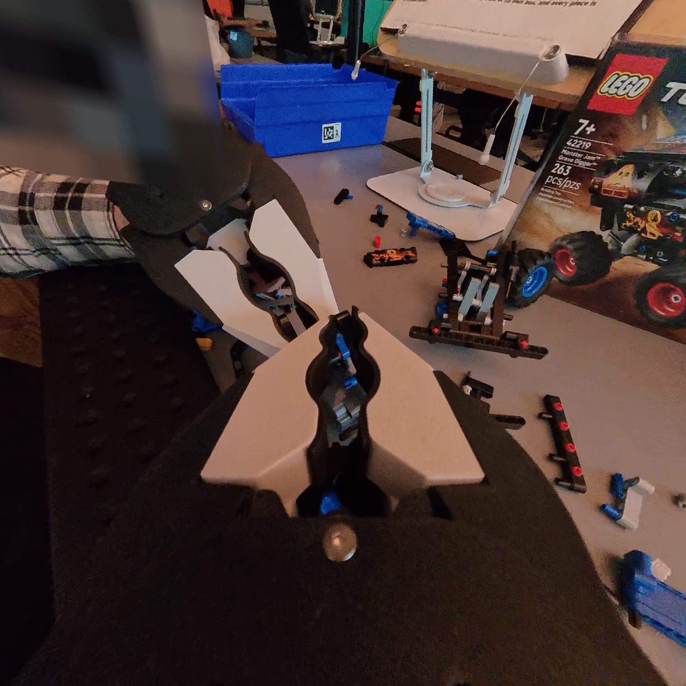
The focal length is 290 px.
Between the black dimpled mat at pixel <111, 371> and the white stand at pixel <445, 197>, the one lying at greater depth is the white stand.
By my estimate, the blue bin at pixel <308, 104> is 0.497 metres from the camera.
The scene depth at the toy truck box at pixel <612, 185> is 0.235 metres.
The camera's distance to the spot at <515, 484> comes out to 0.062 metres.
